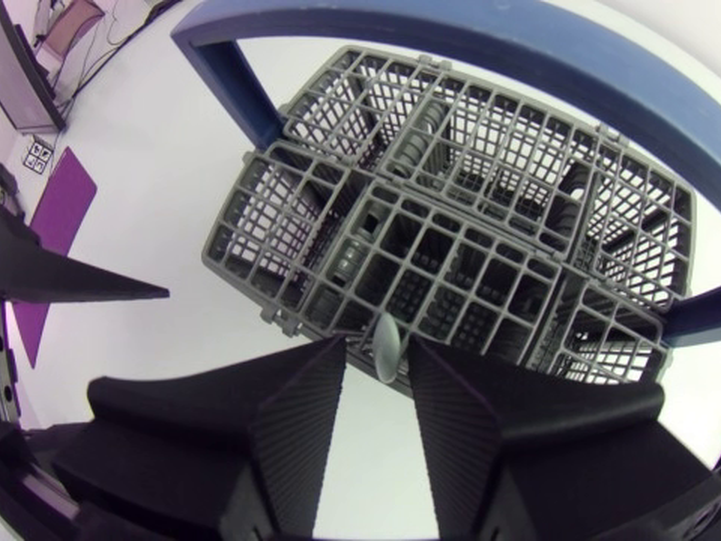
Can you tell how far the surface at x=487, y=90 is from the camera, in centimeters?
The depth is 14.4 cm.
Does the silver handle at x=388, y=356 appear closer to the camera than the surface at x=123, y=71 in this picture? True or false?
True
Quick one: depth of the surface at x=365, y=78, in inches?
Around 6.3 in.
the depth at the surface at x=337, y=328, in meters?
0.137 m from the camera.
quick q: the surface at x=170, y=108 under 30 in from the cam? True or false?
True
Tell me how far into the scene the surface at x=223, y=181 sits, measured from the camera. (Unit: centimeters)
Close to 31.8 cm.
